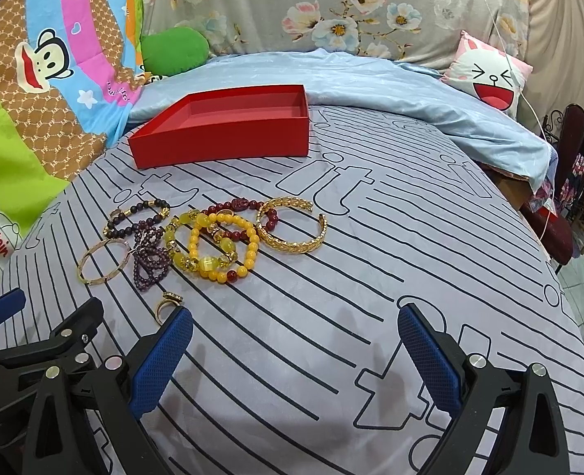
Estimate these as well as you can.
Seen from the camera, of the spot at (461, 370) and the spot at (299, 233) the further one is the spot at (299, 233).
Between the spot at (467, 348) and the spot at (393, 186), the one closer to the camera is the spot at (467, 348).
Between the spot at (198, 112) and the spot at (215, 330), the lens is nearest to the spot at (215, 330).
